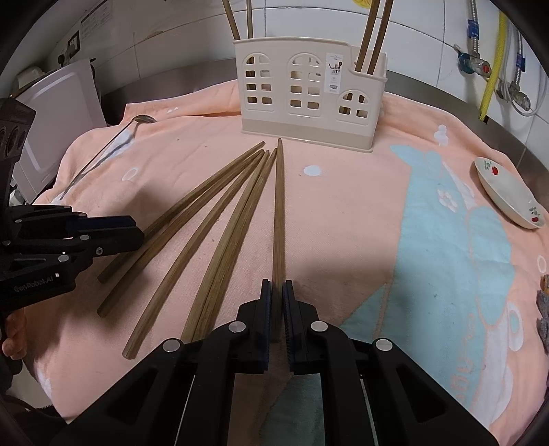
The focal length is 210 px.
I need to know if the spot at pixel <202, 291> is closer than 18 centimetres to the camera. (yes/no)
Yes.

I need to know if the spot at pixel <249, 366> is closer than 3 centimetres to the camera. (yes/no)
No.

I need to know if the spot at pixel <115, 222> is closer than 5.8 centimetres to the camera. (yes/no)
No.

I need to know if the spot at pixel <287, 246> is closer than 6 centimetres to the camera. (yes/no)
No.

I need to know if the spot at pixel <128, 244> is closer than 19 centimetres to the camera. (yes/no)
Yes.

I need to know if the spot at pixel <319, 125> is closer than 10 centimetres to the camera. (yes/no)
No.

